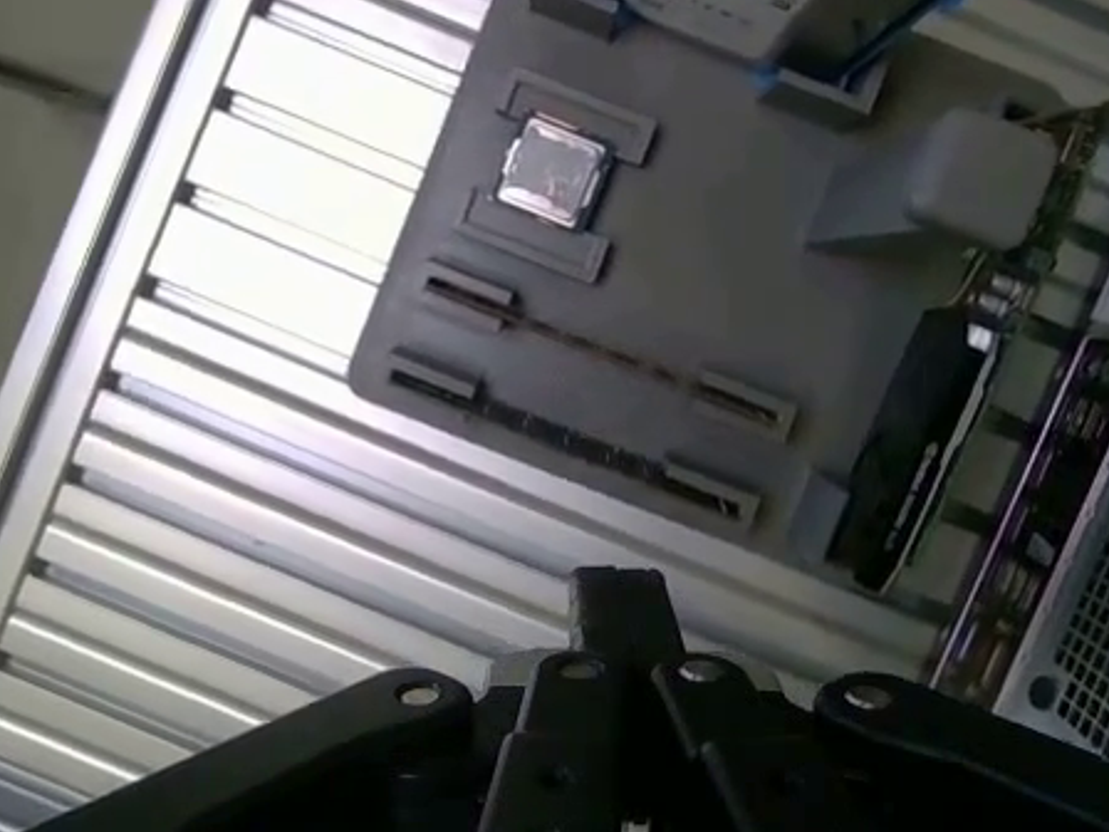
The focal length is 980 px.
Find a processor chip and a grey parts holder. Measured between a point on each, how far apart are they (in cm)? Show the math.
Processor chip: pixel (555, 169), depth ≈ 35.7 cm
Grey parts holder: pixel (659, 347), depth ≈ 37.0 cm
Offset across the image ≈ 7.6 cm
Depth offset = 37.0 − 35.7 = 1.3 cm
Distance = √(offset across the image² + depth offset²) = √(7.6² + 1.3²) = 7.7 cm
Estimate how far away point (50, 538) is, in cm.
38.2
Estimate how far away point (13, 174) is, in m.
1.166
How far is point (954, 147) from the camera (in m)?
0.233
